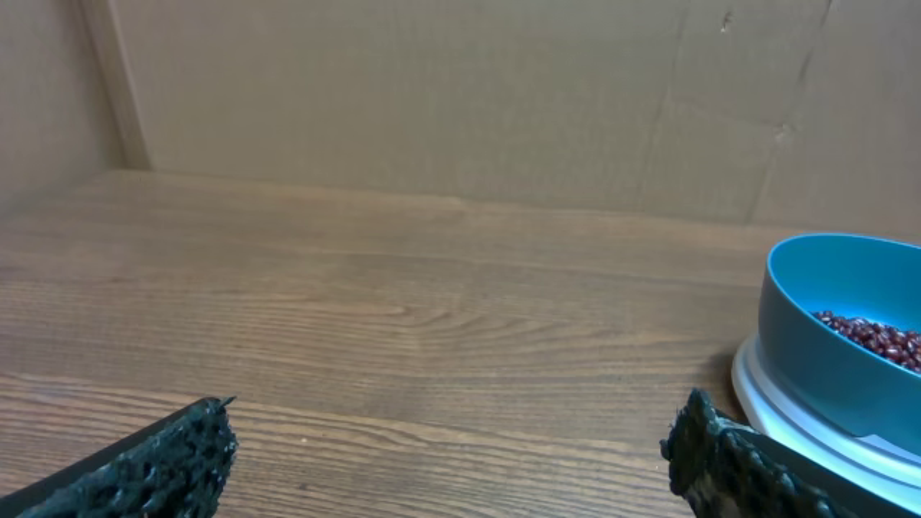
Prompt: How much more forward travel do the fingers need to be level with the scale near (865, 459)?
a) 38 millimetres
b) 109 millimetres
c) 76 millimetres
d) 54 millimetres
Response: b

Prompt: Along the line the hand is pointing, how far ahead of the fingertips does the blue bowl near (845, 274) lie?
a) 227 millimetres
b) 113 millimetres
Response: a

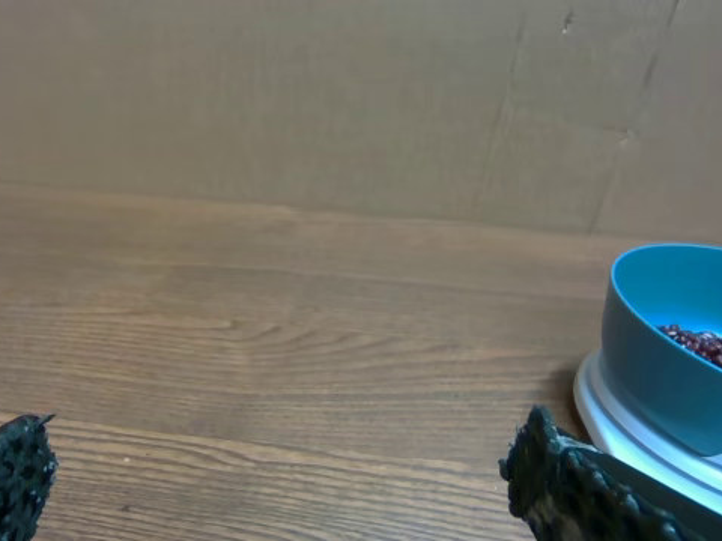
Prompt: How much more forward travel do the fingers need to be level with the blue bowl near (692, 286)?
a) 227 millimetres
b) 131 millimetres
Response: a

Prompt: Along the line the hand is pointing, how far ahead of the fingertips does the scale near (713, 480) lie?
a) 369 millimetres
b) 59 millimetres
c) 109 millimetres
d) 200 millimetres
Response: c

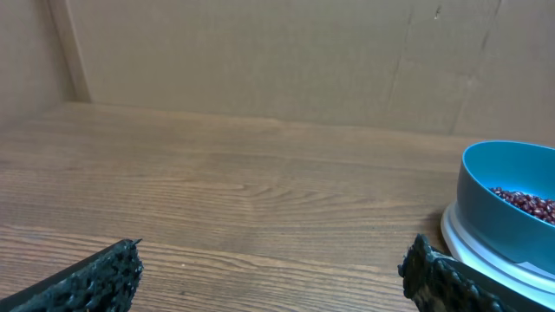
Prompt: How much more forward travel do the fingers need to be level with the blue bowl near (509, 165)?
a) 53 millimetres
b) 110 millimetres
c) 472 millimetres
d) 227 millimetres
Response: d

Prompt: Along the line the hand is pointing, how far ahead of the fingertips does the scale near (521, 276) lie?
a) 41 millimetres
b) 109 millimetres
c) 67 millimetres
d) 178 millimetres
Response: b

